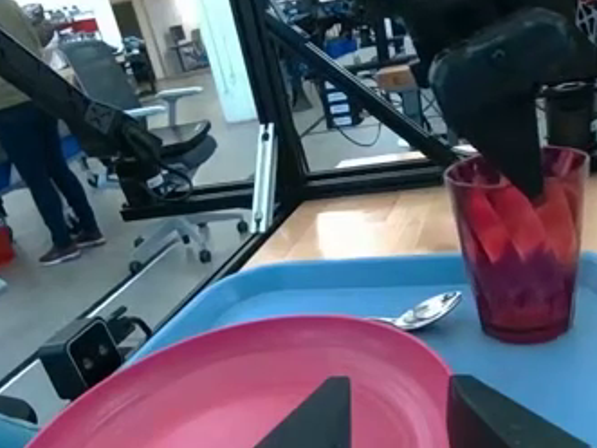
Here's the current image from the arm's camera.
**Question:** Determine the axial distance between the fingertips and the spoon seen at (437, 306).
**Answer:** 309 millimeters

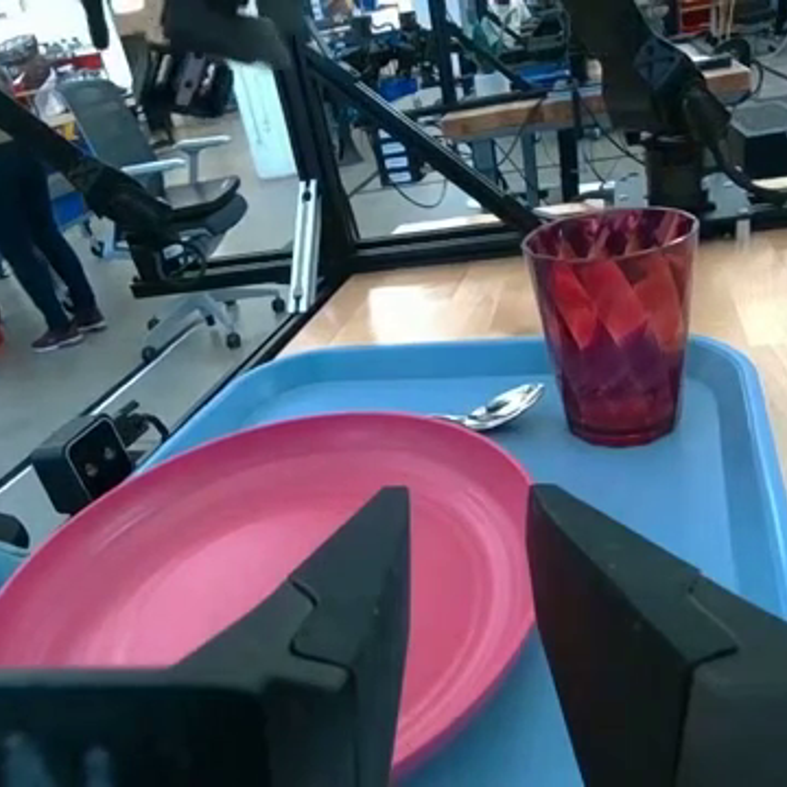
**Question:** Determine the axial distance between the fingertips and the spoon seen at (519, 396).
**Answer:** 316 millimeters

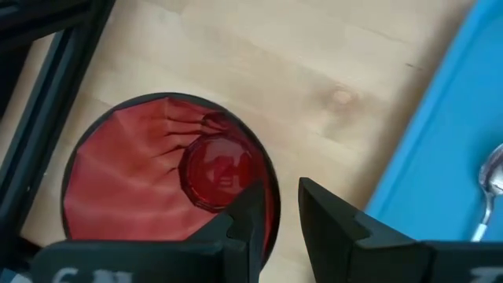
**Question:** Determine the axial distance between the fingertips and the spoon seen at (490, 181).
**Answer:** 84 millimeters

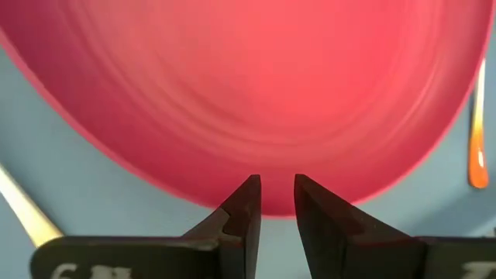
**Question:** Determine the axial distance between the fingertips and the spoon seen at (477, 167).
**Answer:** 78 millimeters

